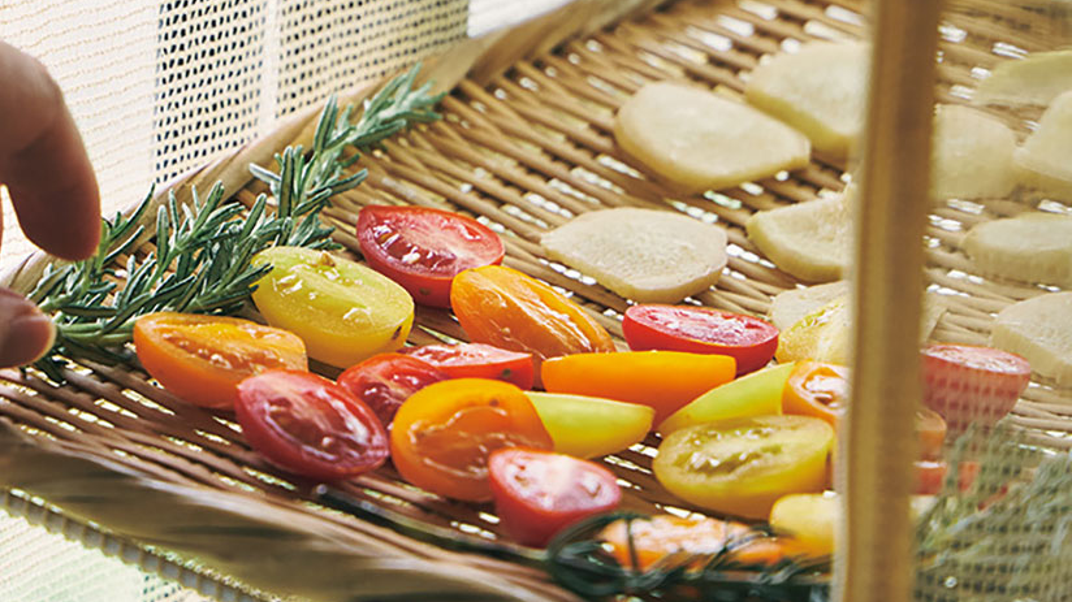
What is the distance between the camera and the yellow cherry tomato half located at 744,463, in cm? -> Approx. 48.9 centimetres.
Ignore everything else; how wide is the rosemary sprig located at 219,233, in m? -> Approx. 0.023 metres.
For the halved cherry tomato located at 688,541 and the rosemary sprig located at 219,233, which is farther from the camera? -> The rosemary sprig.
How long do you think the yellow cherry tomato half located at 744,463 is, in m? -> Approx. 0.032 metres.
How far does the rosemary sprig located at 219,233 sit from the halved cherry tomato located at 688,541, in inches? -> Approx. 5.5 inches.
